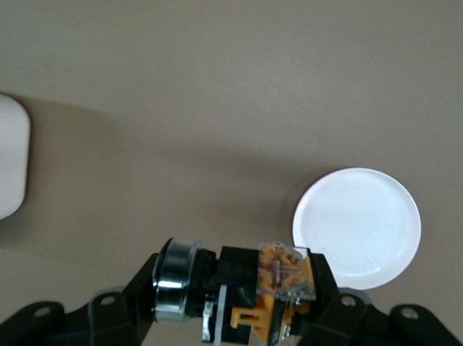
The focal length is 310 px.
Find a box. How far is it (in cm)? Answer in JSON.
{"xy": [12, 156], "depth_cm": 46.0}
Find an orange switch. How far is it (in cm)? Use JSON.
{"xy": [271, 285], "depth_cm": 12.1}
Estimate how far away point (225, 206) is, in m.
0.487
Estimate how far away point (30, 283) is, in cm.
52.5
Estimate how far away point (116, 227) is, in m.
0.503
